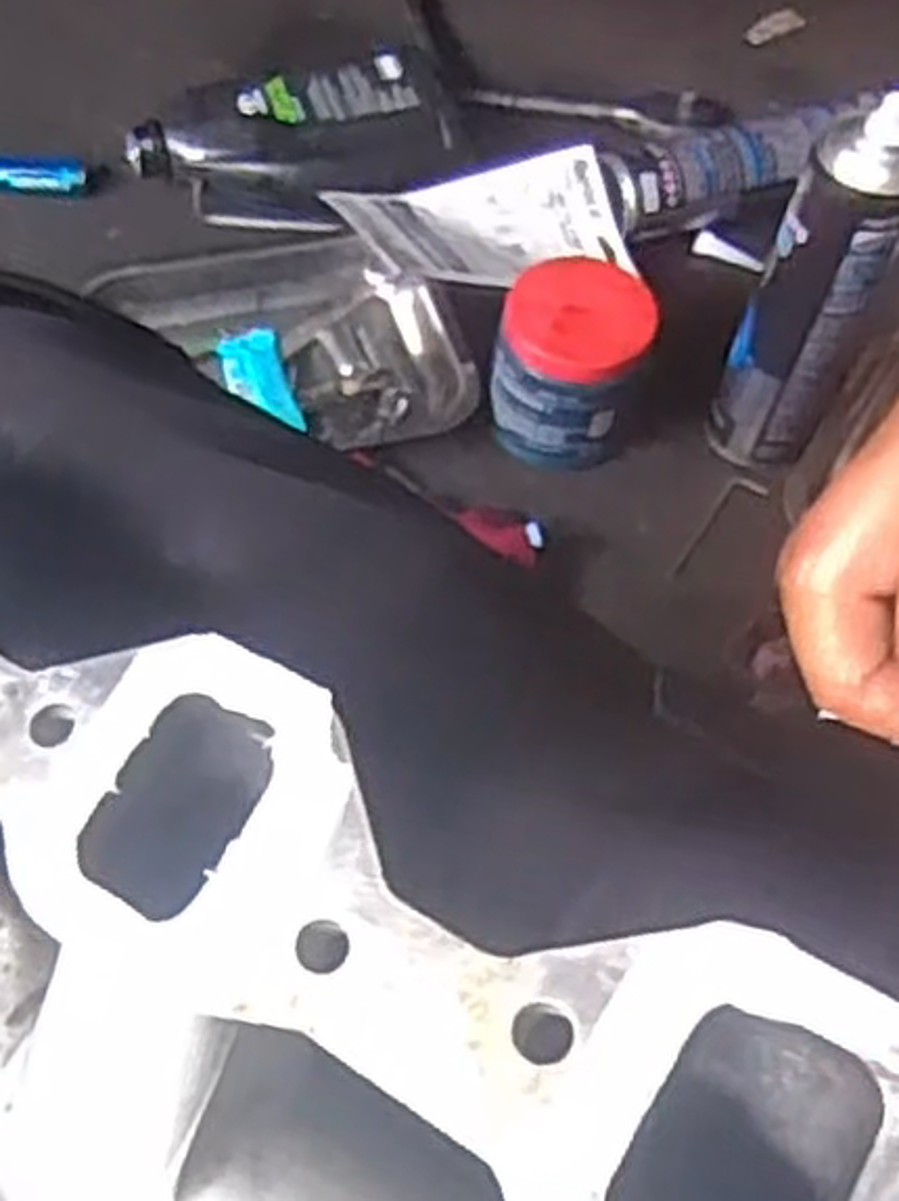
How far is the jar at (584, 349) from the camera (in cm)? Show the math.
Opposite edges: (574, 256), (574, 469)
Real size ~ 13.4 cm
Size in the image = 469 - 256 = 213 px
Focal length ~ 1400 px
Depth = focal length * real size / size in the image = 1400 * 13.4 / 213 = 88.1 cm
